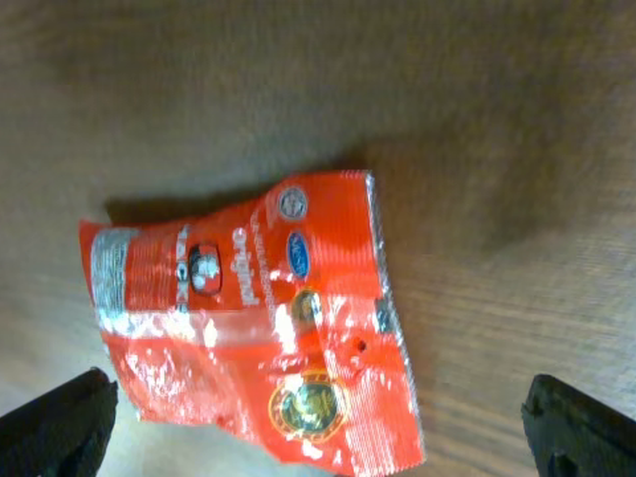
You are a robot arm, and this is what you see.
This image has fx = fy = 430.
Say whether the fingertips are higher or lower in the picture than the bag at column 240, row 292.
In the picture, the fingertips appear lower than the bag at column 240, row 292.
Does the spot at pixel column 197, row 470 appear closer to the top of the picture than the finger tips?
Nope.
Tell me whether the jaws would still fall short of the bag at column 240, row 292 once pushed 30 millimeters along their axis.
Yep
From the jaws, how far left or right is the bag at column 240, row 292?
From here, 2.6 centimeters left.
